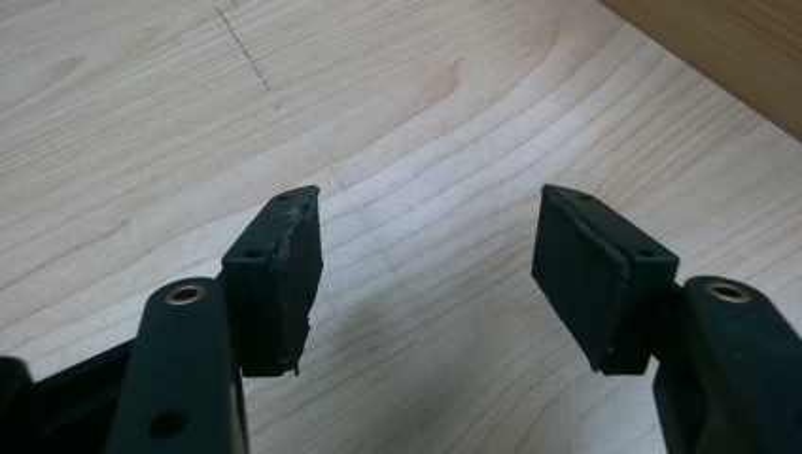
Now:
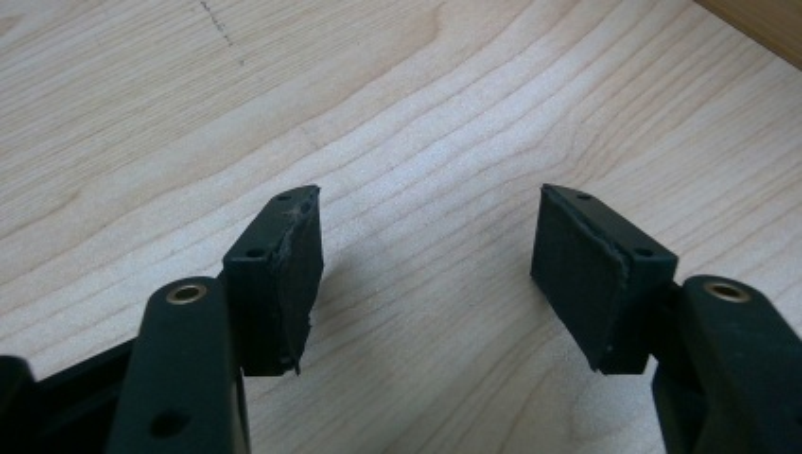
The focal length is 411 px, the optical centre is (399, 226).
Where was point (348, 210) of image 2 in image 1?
[370, 246]
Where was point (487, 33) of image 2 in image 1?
[500, 87]
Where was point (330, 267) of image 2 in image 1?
[352, 298]
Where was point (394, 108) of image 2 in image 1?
[414, 154]
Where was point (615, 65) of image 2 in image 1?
[617, 121]
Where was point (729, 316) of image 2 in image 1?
on the gripper
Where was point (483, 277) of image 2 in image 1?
[492, 312]
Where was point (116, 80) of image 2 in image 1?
[165, 118]
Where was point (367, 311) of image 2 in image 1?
[386, 339]
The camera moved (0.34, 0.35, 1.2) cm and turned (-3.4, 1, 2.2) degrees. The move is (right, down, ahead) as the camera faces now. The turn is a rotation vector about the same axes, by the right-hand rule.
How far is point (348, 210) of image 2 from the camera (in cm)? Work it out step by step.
Same point in image 1: (370, 246)
Lens distortion: small
Without the rotation = (370, 246) rotated by (3.4, -1, -2.2) degrees = (363, 223)
Parallax in x = 363 - 348 = 15 px
Pixels from centre = 363 - 399 = -36 px
Depth = (focal length × move right - pixels from centre × move ahead) / parallax = (411 × 0.34 - (-36) × 1.2) / 15 = (139.74 - (-43.2)) / 15 = 182.94 / 15 = 12.2 cm
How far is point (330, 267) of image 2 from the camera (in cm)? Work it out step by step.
Same point in image 1: (352, 298)
Lens distortion: small
Without the rotation = (352, 298) rotated by (3.4, -1, -2.2) degrees = (347, 275)
Parallax in x = 347 - 330 = 17 px
Pixels from centre = 347 - 399 = -52 px
Depth = (focal length × move right - pixels from centre × move ahead) / parallax = (411 × 0.34 - (-52) × 1.2) / 17 = (139.74 - (-62.4)) / 17 = 202.14 / 17 = 11.9 cm
